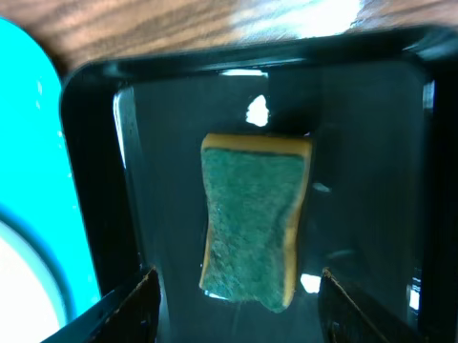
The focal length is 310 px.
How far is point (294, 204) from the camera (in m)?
0.155
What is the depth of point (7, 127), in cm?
20.3
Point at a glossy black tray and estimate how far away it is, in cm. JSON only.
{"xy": [377, 90], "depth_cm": 15.8}
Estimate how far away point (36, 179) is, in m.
0.210
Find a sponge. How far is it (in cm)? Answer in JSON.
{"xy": [256, 166], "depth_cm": 15.1}
